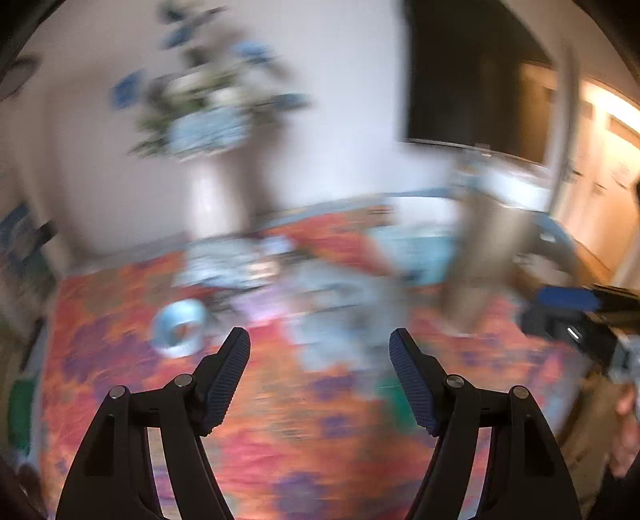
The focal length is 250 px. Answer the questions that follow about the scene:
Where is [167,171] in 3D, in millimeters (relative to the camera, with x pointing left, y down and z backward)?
(273, -175, -366)

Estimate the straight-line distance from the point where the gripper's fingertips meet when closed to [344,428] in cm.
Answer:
12.2

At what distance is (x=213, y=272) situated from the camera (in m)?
0.30

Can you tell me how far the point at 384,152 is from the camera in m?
0.53

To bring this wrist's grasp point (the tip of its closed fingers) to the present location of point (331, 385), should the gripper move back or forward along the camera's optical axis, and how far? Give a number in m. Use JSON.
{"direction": "forward", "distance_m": 0.087}

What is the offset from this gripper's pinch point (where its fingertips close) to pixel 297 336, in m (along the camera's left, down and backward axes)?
(0.021, 0.041, -0.133)

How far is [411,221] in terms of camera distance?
0.29 meters

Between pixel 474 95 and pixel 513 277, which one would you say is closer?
pixel 513 277

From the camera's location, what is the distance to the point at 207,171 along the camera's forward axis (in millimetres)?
301

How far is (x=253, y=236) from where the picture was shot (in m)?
0.42

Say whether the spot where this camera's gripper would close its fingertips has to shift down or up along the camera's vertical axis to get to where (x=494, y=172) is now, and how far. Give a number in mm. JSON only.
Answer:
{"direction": "up", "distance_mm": 111}

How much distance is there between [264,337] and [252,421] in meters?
0.10

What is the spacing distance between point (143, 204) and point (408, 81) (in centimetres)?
55.4

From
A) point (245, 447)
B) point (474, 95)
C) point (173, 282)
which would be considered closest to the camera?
point (245, 447)

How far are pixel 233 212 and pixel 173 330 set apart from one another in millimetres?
190

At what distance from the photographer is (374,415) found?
0.19 meters

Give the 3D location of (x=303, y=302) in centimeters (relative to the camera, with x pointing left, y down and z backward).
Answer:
(1.5, 4.0, -27.6)

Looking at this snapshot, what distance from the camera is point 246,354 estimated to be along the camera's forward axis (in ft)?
0.35

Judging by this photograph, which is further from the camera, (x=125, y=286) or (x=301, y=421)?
(x=125, y=286)

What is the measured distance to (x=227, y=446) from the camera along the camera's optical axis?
16.4 centimetres

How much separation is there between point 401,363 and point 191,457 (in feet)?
0.28

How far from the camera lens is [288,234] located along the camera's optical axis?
1.388ft

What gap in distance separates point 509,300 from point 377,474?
30.9 cm

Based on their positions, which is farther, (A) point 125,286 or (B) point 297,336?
(A) point 125,286

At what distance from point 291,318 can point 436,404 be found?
0.745ft

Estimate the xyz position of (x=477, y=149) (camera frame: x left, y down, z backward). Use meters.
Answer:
(-0.426, -0.313, -0.499)

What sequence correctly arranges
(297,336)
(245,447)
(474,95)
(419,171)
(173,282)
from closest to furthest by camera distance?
(245,447) < (297,336) < (173,282) < (474,95) < (419,171)
